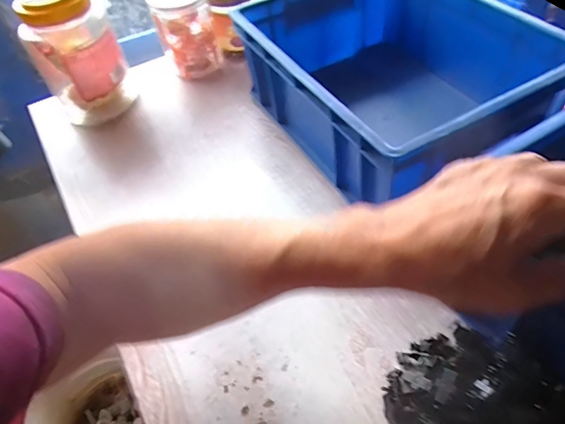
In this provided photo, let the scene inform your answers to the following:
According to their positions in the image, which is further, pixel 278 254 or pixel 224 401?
pixel 224 401

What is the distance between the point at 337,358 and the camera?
37.8 cm

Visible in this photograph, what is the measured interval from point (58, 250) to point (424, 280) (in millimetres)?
233

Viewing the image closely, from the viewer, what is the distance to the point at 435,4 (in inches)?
22.98

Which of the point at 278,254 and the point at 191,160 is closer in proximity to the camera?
the point at 278,254

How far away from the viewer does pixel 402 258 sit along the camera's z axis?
23.1 centimetres

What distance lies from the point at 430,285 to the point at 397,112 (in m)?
0.40

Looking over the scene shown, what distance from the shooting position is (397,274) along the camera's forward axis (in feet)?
0.77

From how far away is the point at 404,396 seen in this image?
1.117ft

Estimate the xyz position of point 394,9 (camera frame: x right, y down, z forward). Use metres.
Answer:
(0.168, -0.302, 0.642)

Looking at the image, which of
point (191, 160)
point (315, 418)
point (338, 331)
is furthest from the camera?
point (191, 160)

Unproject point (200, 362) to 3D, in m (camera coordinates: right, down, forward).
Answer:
(-0.075, 0.138, 0.391)

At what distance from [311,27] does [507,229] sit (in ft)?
1.60

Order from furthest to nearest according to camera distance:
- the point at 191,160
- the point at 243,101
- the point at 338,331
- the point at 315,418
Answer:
the point at 243,101 > the point at 191,160 > the point at 338,331 > the point at 315,418

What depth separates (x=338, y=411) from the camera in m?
0.35

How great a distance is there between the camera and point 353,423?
0.34m

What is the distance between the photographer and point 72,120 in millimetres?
641

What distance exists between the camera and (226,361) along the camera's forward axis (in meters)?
0.39

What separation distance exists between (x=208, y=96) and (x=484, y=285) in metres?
0.55

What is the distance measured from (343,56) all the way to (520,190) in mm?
520

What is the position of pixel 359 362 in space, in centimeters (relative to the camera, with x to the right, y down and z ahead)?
(6.8, 13.3, 37.3)

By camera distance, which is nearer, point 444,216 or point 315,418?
point 444,216

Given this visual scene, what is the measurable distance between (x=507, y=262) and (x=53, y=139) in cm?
61.7
